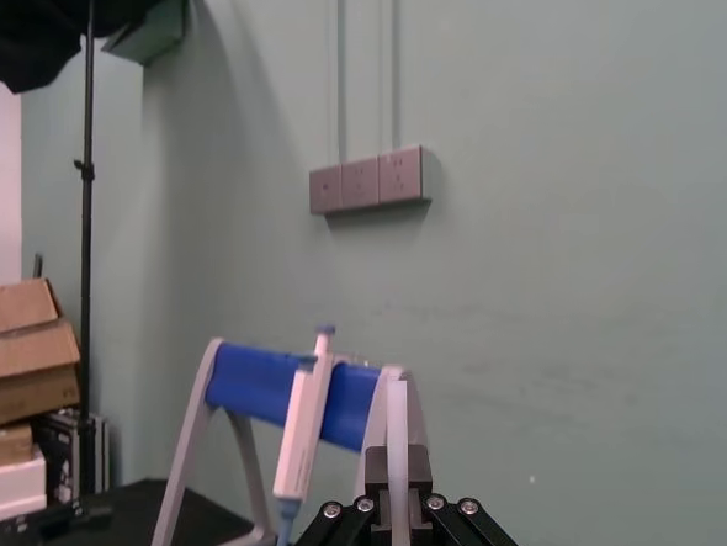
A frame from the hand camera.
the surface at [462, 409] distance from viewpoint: 0.767 m
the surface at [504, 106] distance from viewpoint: 0.736 m
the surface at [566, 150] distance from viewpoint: 0.676 m
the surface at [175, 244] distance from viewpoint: 1.353 m
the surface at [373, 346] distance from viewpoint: 0.888 m
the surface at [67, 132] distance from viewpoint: 1.921 m
